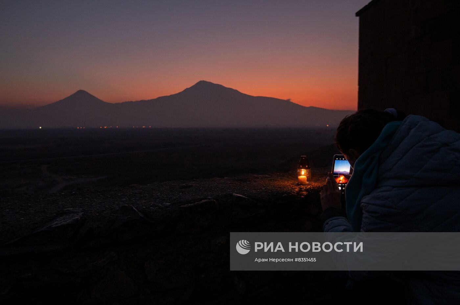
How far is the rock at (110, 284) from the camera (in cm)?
197.9
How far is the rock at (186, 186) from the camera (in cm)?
293.3
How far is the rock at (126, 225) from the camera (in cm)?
204.1
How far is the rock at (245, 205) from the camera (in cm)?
244.5
